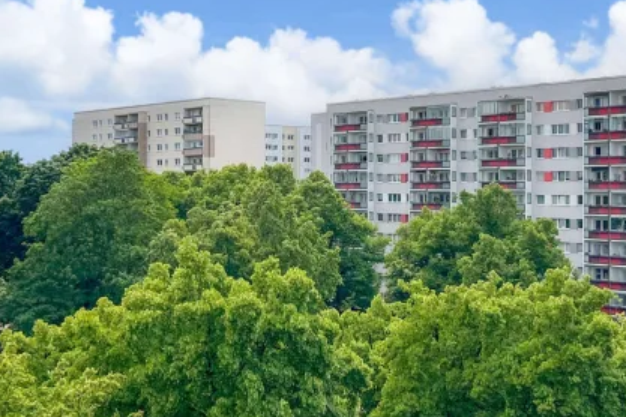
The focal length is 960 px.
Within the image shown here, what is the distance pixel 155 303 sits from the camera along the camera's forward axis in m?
22.4

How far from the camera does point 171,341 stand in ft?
71.7

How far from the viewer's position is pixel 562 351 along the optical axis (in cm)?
2711

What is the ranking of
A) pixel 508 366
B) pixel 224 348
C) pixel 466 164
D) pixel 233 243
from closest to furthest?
pixel 224 348 < pixel 508 366 < pixel 233 243 < pixel 466 164

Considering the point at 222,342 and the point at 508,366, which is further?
the point at 508,366

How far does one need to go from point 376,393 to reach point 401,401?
2.63m

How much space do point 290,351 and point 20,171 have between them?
200ft

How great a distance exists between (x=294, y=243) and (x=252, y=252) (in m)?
2.25

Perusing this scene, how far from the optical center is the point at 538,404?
26.6 m

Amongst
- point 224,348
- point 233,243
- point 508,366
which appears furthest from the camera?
point 233,243

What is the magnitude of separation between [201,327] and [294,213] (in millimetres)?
34345

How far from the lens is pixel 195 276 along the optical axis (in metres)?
23.1

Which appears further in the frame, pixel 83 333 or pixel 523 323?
pixel 523 323

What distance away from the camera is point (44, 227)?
54.1 meters

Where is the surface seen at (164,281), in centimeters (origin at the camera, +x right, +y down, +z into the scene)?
(-378, 184, 2462)

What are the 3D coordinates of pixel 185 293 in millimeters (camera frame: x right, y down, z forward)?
(-3019, 1997, 22905)

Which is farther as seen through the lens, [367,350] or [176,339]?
[367,350]

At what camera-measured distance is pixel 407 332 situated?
2967 cm

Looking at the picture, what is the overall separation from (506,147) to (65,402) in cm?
6035

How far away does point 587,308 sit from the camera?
28.5m

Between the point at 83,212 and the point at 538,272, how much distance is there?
25321 millimetres

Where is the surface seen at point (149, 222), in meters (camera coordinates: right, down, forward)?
(-9.21, 0.78, 54.26)

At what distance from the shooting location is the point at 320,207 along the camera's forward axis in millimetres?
62354
